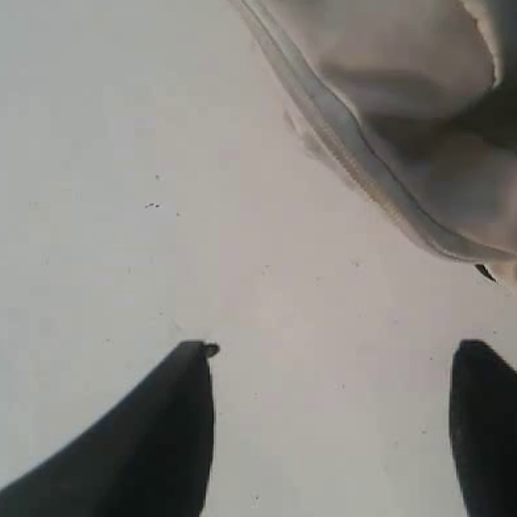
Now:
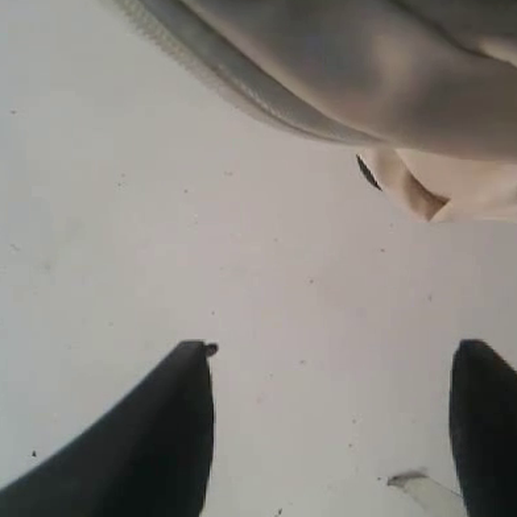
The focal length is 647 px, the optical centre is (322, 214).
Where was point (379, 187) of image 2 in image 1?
[493, 279]
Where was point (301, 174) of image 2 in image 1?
[422, 264]
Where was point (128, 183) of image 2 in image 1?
[273, 272]
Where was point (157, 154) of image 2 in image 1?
[298, 247]
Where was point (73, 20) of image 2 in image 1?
[228, 138]
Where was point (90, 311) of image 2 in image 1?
[241, 382]
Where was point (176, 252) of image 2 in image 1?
[314, 331]
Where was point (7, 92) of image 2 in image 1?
[174, 198]
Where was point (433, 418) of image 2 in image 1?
out of view
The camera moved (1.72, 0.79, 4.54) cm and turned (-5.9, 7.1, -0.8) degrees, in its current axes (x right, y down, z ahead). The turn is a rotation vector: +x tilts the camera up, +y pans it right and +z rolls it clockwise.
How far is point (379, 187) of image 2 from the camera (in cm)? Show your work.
Match in image 1: (493, 279)
Lens distortion: small
With the camera's turn undone = (493, 279) rotated by (5.9, -7.1, 0.8) degrees = (408, 213)
Parallax in x = 408 − 379 = 29 px
Pixels from centre = 408 − 322 = 86 px
Depth = (focal length × move right − pixels from centre × move ahead) / parallax = (647 × 1.72 − 86 × 4.54) / 29 = (1112.84 − 390.44) / 29 = 722.4 / 29 = 24.9 cm
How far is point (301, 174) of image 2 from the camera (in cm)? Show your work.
Match in image 1: (422, 264)
Lens distortion: small
With the camera's turn undone = (422, 264) rotated by (5.9, -7.1, 0.8) degrees = (341, 198)
Parallax in x = 341 − 301 = 40 px
Pixels from centre = 341 − 322 = 19 px
Depth = (focal length × move right − pixels from centre × move ahead) / parallax = (647 × 1.72 − 19 × 4.54) / 40 = (1112.84 − 86.26) / 40 = 1026.58 / 40 = 25.7 cm
